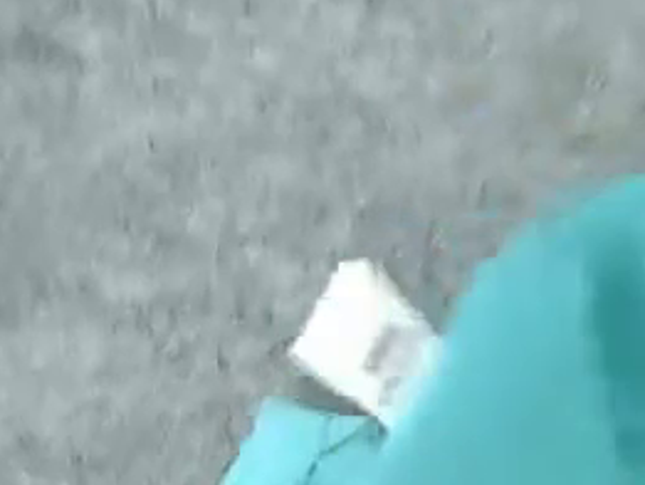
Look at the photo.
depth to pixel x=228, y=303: 204 millimetres
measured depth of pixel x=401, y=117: 209 millimetres
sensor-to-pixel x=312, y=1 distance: 212 millimetres
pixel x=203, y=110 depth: 209 millimetres
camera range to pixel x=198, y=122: 209 millimetres
